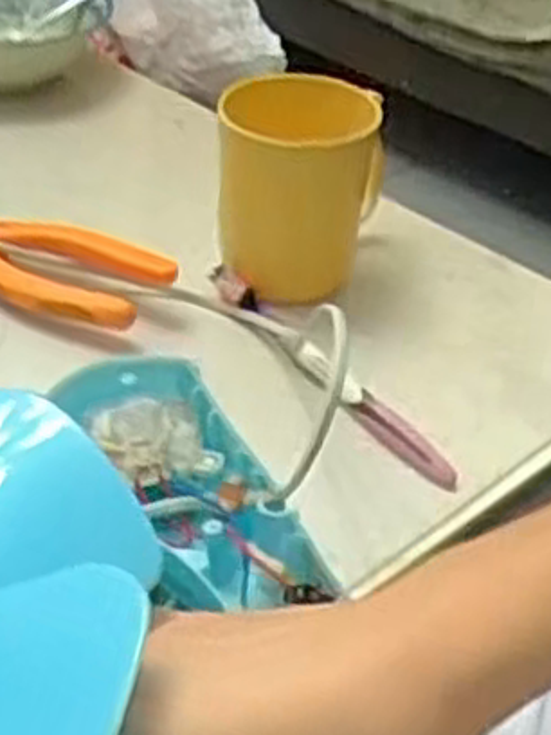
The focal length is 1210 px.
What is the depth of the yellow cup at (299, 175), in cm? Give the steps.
Endpoints: (299, 72), (299, 305)
Physical span ≈ 12.9 cm
Span in pixels = 305 − 72 = 233 px
Depth = focal length × physical span / span in pixels = 1210 × 12.9 / 233 = 67.0 cm
